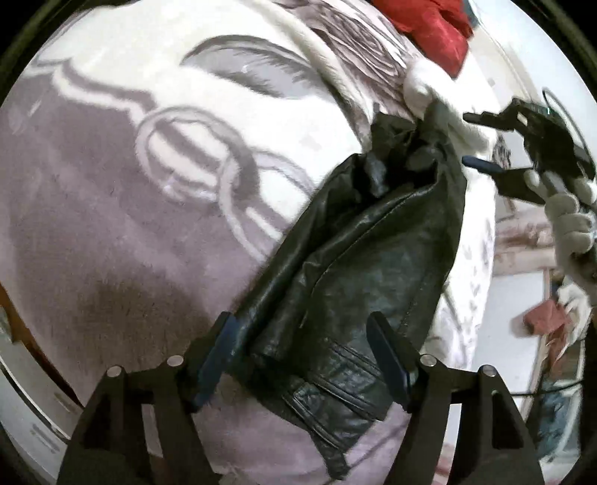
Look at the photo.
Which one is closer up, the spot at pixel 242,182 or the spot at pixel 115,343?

The spot at pixel 115,343.

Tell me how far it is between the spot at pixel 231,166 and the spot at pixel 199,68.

About 0.146 metres.

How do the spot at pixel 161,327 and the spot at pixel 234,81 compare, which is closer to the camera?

The spot at pixel 161,327.

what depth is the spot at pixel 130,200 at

About 0.137 metres.

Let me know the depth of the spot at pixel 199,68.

About 0.179 metres.

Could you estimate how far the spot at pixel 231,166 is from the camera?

About 0.182 metres.

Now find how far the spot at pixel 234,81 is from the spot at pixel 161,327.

About 0.254 metres.

